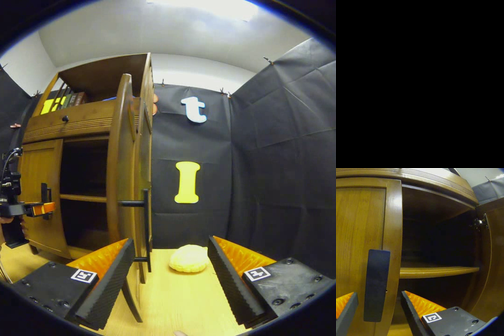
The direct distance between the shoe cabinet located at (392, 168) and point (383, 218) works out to 7.1 inches.
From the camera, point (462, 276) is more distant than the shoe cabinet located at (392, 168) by 7.8 inches.
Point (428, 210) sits 14.7 inches from the camera.
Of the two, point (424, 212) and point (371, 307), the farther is point (424, 212).
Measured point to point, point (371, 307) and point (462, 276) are 13.7 inches apart.
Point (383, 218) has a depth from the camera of 6.7 inches.
